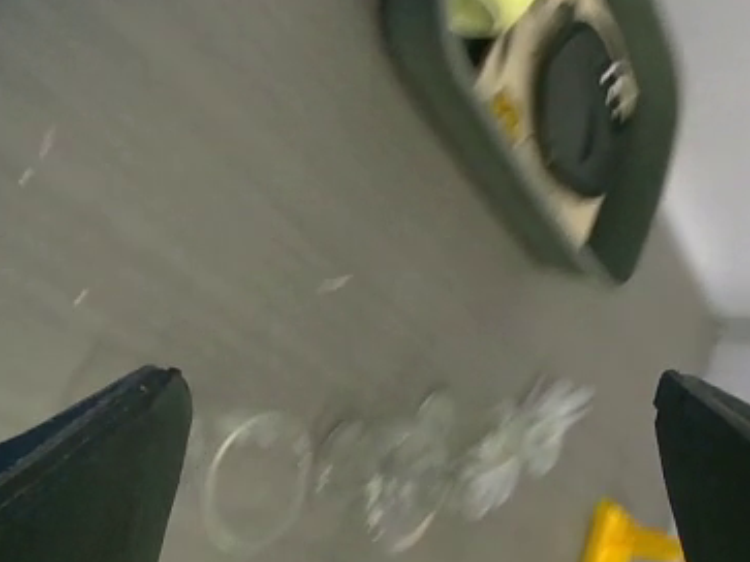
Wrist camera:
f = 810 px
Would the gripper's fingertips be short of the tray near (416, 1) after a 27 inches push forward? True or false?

false

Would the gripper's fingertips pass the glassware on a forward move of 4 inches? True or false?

false

